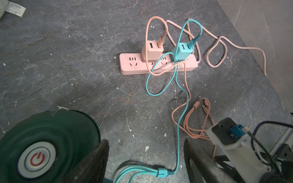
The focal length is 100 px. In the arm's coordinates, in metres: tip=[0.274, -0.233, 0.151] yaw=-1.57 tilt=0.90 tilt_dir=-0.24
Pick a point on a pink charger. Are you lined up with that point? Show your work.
Pink charger: pixel (152, 51)
Spot straight below the gripper: (126, 138)
Error right in the image ≈ 0.032 m
Error up in the image ≈ 0.160 m
Image right, in the arm's axes = (cos(yaw), sin(yaw)) = (cos(-1.57), sin(-1.57)) = (0.001, -1.000)
Image up, in the arm's axes = (-sin(yaw), cos(yaw)) = (1.000, 0.001)
Move = error right × image right + error up × image up = 0.032 × (0.001, -1.000) + 0.160 × (1.000, 0.001) = (0.160, -0.032) m
New position = tip + move = (0.274, -0.233) + (0.160, -0.032) = (0.434, -0.265) m
Distance to move = √(0.160² + (-0.032)²) = 0.163 m
Lined up (within 0.02 m)? 0.163 ≥ 0.02, so no
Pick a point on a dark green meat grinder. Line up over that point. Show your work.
Dark green meat grinder: pixel (47, 142)
Spot straight below the gripper: (126, 138)
Error right in the image ≈ -0.087 m
Error up in the image ≈ 0.001 m
Image right, in the arm's axes = (cos(yaw), sin(yaw)) = (cos(-1.57), sin(-1.57)) = (0.001, -1.000)
Image up, in the arm's axes = (-sin(yaw), cos(yaw)) = (1.000, 0.001)
Move = error right × image right + error up × image up = -0.087 × (0.001, -1.000) + 0.001 × (1.000, 0.001) = (0.001, 0.087) m
New position = tip + move = (0.274, -0.233) + (0.001, 0.087) = (0.275, -0.146) m
Distance to move = √(0.001² + 0.087²) = 0.087 m
Lined up to begin with (within 0.02 m)? 0.087 ≥ 0.02, so no
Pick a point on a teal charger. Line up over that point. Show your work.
Teal charger: pixel (182, 51)
Spot straight below the gripper: (126, 138)
Error right in the image ≈ 0.109 m
Error up in the image ≈ 0.179 m
Image right, in the arm's axes = (cos(yaw), sin(yaw)) = (cos(-1.57), sin(-1.57)) = (0.001, -1.000)
Image up, in the arm's axes = (-sin(yaw), cos(yaw)) = (1.000, 0.001)
Move = error right × image right + error up × image up = 0.109 × (0.001, -1.000) + 0.179 × (1.000, 0.001) = (0.179, -0.109) m
New position = tip + move = (0.274, -0.233) + (0.179, -0.109) = (0.453, -0.342) m
Distance to move = √(0.179² + (-0.109)²) = 0.210 m
Lined up to begin with (within 0.02 m)? 0.210 ≥ 0.02, so no
